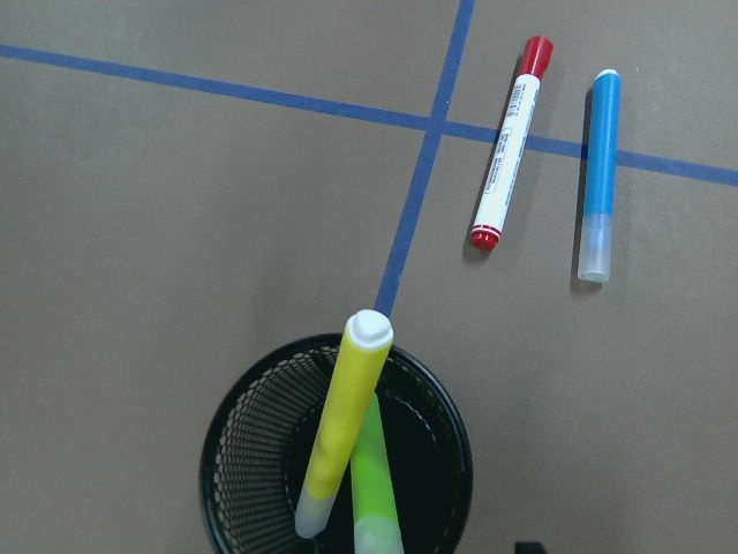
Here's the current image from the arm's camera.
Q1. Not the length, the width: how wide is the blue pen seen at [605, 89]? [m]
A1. 0.014

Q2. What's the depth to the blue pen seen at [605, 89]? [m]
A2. 0.310

